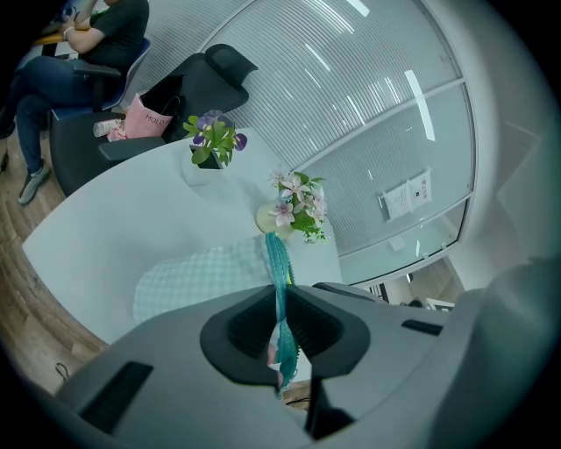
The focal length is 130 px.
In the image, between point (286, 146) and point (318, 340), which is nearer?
point (318, 340)

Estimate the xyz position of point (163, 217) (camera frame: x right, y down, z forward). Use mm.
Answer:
(-199, -9, 185)

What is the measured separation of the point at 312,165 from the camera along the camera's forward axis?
0.846 metres

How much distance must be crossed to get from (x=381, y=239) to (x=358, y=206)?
1.791ft

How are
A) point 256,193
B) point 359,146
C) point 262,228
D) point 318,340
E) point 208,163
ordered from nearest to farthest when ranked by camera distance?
point 318,340
point 208,163
point 262,228
point 256,193
point 359,146

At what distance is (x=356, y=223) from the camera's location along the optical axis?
1.080 meters

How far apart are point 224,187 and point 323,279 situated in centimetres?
54.6

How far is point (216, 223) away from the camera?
0.892 ft

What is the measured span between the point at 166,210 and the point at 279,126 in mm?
794

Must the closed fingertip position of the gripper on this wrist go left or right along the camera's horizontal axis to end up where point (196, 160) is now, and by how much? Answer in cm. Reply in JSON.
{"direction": "left", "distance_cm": 14.9}

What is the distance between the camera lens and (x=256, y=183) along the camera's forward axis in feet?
1.532

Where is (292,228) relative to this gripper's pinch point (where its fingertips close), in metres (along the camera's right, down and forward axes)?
(0.028, -0.037, 0.257)

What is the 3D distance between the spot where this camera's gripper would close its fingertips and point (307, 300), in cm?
3.4

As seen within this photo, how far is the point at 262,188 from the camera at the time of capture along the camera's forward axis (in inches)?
19.22

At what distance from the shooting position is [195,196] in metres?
0.254

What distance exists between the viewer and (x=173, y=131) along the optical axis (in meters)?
0.463

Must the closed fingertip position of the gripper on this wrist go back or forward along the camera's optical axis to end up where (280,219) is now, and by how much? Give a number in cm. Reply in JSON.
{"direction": "forward", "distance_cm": 22.2}

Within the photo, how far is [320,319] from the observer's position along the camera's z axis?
0.065m

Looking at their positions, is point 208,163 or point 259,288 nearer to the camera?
point 259,288

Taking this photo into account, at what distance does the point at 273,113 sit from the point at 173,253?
866mm

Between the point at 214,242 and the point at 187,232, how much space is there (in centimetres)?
5.6

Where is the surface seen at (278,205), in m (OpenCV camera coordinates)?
(-0.003, -0.042, 0.328)

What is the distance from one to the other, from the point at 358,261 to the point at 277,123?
1727mm

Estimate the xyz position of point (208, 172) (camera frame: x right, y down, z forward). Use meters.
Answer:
(-0.142, -0.100, 0.237)

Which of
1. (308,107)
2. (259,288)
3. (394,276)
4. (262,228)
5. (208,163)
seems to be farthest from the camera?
(394,276)

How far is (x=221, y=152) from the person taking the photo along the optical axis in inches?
7.74

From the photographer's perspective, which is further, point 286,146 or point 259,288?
point 286,146
